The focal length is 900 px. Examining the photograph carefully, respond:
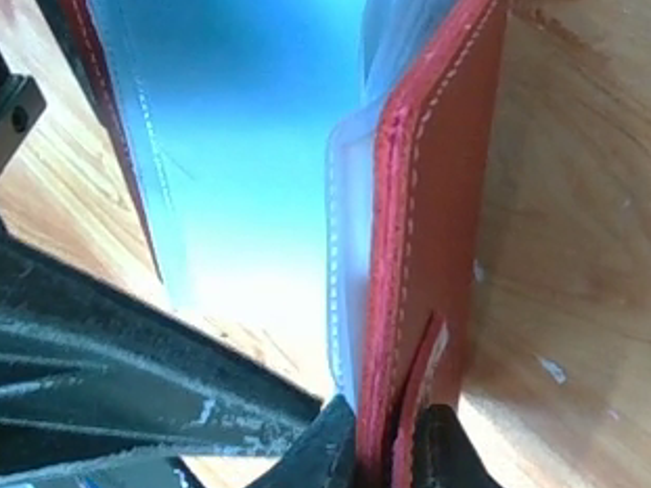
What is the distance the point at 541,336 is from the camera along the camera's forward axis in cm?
17.7

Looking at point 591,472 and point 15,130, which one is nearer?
point 591,472

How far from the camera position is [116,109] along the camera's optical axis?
0.609 feet

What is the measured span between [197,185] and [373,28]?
0.06 m

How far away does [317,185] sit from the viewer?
0.18 meters

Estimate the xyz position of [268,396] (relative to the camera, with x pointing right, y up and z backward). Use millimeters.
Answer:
(-8, -23, -138)

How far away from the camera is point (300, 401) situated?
0.461ft

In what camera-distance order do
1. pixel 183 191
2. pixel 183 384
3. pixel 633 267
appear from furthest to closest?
pixel 183 191
pixel 633 267
pixel 183 384

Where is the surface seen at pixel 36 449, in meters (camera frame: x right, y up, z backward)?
(-0.049, -0.035, -0.158)

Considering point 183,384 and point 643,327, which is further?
point 643,327

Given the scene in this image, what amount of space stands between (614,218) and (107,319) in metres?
0.09

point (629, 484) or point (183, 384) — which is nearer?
point (183, 384)

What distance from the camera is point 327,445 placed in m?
0.12

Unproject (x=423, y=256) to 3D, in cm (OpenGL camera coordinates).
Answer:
(1.3, -0.2, -11.9)

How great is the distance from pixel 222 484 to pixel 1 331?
188 mm

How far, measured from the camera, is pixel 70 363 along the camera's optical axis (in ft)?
0.45

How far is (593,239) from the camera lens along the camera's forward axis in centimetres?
16.2

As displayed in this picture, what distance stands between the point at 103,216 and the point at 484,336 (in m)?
0.19

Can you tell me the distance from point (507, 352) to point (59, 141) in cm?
22.4

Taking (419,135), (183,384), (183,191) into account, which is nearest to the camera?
(419,135)

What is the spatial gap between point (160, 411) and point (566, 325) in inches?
3.10

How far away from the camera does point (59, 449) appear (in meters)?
0.16

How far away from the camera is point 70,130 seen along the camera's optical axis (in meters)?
0.34
